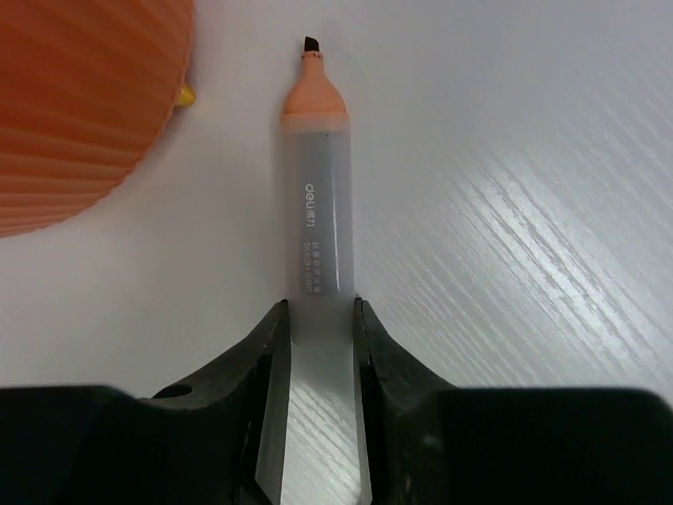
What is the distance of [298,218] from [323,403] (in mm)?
71

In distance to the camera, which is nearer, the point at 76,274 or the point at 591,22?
the point at 591,22

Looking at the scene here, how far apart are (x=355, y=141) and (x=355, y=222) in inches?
1.09

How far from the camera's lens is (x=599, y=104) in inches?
5.30

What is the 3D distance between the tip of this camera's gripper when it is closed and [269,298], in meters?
0.021

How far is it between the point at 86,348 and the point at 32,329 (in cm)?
2.4

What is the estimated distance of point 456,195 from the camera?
142 mm

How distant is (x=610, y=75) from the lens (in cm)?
13.3

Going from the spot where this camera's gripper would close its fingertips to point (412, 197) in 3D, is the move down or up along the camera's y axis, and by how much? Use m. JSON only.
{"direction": "up", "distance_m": 0.039}

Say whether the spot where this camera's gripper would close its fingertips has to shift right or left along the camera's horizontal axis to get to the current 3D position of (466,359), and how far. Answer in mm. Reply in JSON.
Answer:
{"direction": "right", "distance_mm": 51}

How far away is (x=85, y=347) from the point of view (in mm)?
162

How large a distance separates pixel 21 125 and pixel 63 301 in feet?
0.344

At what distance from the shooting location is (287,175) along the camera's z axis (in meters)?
0.139

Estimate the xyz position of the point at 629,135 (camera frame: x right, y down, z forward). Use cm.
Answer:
(9.6, -4.0, 13.5)

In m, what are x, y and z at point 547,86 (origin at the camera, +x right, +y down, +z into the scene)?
(0.069, -0.056, 0.135)

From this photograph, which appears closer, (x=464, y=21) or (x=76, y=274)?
(x=464, y=21)

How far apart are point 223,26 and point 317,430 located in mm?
150

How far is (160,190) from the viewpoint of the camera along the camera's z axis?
15.2 centimetres

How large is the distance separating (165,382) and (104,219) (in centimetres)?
6.7

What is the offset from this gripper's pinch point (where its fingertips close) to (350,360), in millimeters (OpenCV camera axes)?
(10, 19, 3)

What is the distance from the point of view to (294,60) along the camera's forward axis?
0.142m

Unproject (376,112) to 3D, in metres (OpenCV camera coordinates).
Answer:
(0.013, -0.049, 0.141)

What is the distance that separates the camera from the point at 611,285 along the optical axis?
14.1cm

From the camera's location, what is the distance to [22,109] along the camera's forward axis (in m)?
0.076
